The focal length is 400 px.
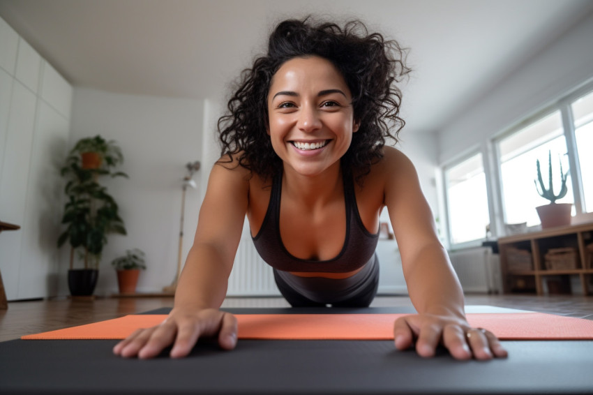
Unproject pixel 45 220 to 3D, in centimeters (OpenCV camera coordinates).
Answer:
(-269, 25, 427)

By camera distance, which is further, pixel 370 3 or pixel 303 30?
pixel 370 3

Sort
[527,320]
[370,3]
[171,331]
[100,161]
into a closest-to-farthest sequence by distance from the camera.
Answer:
[171,331], [527,320], [370,3], [100,161]

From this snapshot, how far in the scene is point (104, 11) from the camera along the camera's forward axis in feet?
11.6

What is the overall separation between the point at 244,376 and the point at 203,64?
14.4 feet

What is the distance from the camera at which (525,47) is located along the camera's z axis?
13.1 ft

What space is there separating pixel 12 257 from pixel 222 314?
150 inches

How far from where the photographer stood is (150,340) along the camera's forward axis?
591mm

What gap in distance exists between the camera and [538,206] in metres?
3.83

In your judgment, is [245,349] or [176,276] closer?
[245,349]

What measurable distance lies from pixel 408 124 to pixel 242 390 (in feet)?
19.2

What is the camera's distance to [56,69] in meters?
4.52

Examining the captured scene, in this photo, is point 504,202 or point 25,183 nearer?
point 25,183

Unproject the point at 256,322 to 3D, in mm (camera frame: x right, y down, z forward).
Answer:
(-105, 328, 1043)

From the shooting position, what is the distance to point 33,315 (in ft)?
6.57

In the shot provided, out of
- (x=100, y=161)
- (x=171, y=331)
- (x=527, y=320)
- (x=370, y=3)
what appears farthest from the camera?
(x=100, y=161)

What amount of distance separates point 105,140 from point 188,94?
1168 mm

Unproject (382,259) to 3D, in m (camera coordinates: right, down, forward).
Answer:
(1.18, 0.85, 5.45)

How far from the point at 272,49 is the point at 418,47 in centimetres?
334

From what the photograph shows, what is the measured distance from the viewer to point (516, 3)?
3.40 meters

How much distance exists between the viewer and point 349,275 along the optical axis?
146 cm

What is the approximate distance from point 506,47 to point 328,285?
3679 mm

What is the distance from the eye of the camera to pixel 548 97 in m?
3.93
